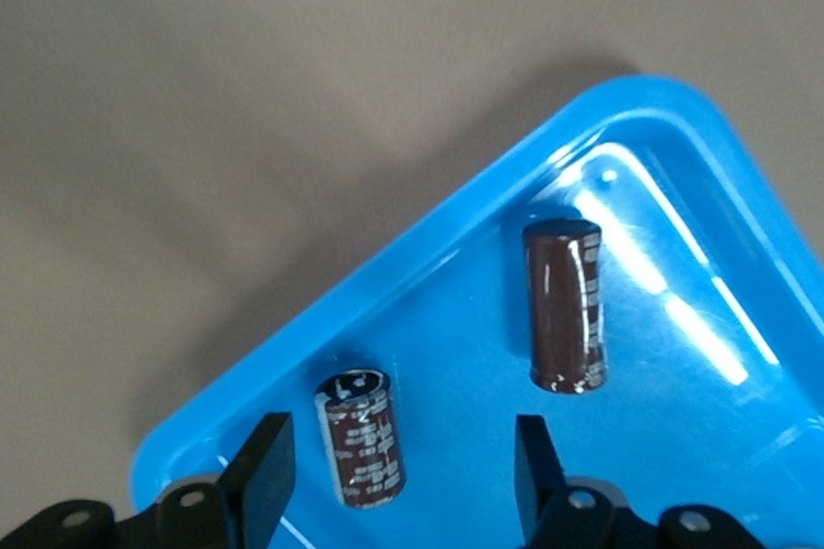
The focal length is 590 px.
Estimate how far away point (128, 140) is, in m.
0.220
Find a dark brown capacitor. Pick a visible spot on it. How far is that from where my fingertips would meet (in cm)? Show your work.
Where the fingertips would meet: at (402, 461), depth ≈ 16.4 cm
Dark brown capacitor: at (561, 247), depth ≈ 20.2 cm
Forward = object depth − fingertip depth = 20.2 − 16.4 = 3.8 cm
Right of the fingertips ≈ 5.2 cm
Down from the fingertips ≈ -5.9 cm
Total distance = √(forward² + right² + down²) = √(3.8² + 5.2² + (-5.9)²) = 8.7 cm
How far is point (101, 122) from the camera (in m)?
0.219
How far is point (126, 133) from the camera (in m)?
0.220
